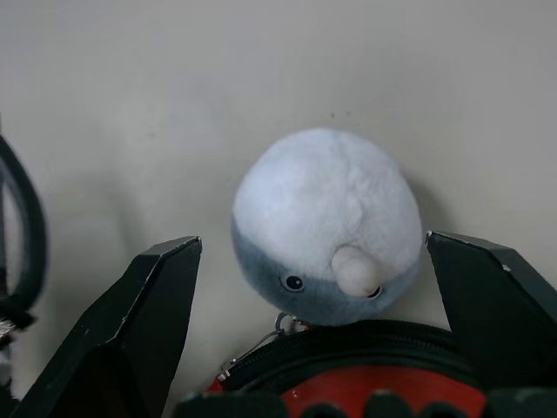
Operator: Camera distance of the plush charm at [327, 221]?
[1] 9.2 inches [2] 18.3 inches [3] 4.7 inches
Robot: 3
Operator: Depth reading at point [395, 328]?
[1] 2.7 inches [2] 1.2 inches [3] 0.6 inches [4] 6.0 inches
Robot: 4
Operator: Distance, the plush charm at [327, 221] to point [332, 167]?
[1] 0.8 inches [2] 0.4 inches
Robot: 1
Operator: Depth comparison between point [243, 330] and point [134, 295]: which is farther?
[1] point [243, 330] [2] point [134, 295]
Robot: 1
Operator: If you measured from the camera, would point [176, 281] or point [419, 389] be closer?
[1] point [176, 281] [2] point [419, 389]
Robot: 1
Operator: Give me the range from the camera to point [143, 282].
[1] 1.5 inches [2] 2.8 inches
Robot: 2
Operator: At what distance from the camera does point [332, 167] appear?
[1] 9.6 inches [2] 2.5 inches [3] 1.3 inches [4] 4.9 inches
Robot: 4
